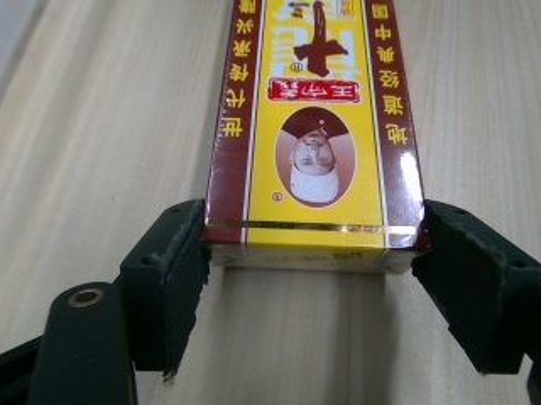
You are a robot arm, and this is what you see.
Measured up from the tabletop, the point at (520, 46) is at 0.0 centimetres.
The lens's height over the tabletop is 12.2 centimetres.
